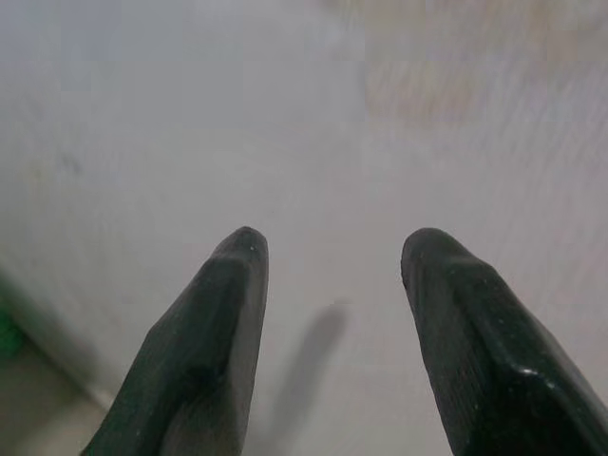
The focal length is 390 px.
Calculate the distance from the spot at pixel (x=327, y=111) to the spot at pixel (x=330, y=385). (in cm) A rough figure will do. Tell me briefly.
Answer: Roughly 18 centimeters in a straight line.
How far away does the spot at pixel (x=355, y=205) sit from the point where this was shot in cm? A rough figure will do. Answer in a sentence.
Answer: The spot at pixel (x=355, y=205) sits about 16 centimeters away.
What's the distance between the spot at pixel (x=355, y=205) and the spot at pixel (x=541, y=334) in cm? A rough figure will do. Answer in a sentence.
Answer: It's about 11 centimeters.
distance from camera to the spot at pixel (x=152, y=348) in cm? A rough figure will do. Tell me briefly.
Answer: 6 centimeters or so.
